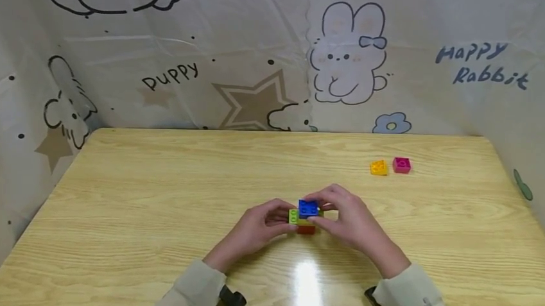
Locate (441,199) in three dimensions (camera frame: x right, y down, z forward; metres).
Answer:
(0.350, 0.107, 0.651)

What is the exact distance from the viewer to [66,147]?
2.354ft

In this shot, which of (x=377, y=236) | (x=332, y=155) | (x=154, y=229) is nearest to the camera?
(x=377, y=236)

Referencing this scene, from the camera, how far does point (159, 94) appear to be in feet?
2.46

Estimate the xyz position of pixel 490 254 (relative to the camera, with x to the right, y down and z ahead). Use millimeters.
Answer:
(394, 204, 573)

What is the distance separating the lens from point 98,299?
1.758 ft

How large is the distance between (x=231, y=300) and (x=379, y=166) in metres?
0.42

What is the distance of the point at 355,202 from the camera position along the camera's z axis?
0.50 meters

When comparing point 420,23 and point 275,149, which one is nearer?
point 420,23

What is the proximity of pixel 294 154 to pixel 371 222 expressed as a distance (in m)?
0.30

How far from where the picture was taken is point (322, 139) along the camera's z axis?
78.4cm

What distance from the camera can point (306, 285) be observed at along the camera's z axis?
0.54 metres

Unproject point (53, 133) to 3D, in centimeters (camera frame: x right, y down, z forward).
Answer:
(-45.6, -4.6, 66.7)

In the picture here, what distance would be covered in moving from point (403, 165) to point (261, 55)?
406 mm

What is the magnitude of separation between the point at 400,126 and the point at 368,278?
41.6cm

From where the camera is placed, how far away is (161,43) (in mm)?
643

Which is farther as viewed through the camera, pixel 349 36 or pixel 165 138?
pixel 165 138

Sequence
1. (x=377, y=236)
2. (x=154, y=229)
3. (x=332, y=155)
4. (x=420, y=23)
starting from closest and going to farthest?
(x=377, y=236)
(x=420, y=23)
(x=154, y=229)
(x=332, y=155)

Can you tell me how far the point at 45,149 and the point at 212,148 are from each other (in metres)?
0.34

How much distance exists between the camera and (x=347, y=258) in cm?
57.3

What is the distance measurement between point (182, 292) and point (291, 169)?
14.09 inches

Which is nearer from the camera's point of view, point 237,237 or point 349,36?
point 237,237

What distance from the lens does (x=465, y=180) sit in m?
0.68
